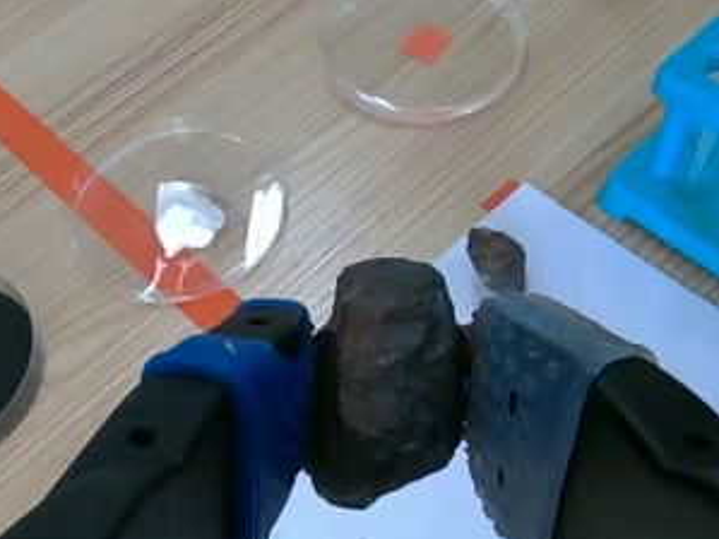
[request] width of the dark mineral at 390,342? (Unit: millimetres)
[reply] Roughly 20 millimetres
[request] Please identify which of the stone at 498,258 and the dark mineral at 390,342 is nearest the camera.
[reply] The dark mineral
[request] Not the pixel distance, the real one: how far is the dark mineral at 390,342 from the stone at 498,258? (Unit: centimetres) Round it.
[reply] Roughly 23 centimetres
